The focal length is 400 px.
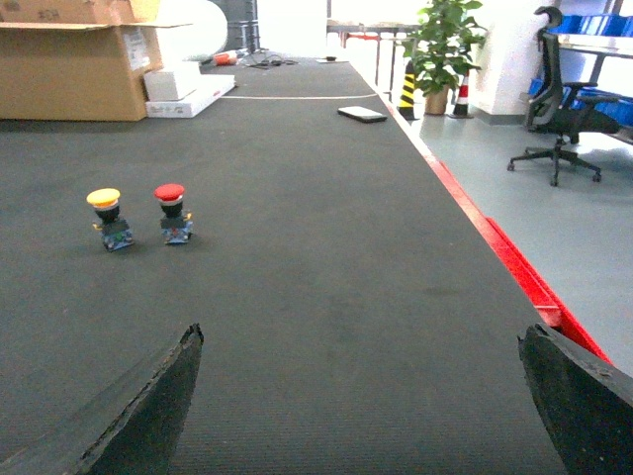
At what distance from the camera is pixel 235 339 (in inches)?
15.79

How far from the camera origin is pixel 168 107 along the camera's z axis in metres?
1.172

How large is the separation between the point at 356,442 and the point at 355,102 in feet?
4.133

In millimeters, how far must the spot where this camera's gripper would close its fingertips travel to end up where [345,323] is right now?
328

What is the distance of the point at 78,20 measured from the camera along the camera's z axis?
1.034 meters

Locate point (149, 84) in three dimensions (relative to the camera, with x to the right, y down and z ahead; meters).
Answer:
(-0.502, -0.472, 1.150)

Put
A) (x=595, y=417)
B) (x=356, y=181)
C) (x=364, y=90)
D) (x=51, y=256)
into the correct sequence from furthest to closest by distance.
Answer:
(x=364, y=90) > (x=356, y=181) > (x=51, y=256) > (x=595, y=417)

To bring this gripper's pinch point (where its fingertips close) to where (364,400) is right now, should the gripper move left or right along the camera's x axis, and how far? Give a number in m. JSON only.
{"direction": "right", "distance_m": 0.027}

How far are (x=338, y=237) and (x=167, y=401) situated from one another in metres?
0.507

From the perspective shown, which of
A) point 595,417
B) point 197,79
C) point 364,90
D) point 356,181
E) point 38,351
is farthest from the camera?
point 364,90

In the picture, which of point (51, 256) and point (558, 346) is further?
point (51, 256)

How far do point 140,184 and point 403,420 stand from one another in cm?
64.6

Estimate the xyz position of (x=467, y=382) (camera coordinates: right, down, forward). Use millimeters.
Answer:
(132, 124, 361)

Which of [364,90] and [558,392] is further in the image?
[364,90]

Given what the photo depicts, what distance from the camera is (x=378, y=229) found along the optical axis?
61.1 cm

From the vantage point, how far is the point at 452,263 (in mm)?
526

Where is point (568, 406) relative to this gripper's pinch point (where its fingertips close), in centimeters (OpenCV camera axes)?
(4.3, 1.1, -1.8)

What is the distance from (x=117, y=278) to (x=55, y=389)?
165 millimetres

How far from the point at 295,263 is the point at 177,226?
6.77 inches

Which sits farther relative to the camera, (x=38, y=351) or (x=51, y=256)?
(x=51, y=256)

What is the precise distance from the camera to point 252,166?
84.2cm

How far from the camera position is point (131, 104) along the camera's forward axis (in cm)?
112.3

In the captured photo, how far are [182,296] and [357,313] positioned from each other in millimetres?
203

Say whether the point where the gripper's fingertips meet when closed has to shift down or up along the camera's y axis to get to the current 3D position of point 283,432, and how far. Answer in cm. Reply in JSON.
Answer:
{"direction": "down", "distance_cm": 12.8}

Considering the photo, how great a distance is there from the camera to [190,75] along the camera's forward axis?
1291 mm

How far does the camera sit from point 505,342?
402 mm

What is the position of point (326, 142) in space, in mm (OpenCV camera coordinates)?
(11, -263, 996)
